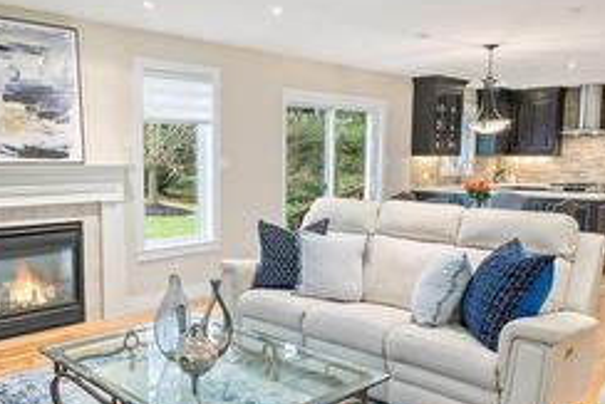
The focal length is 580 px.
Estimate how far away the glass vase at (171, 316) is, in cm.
255.3
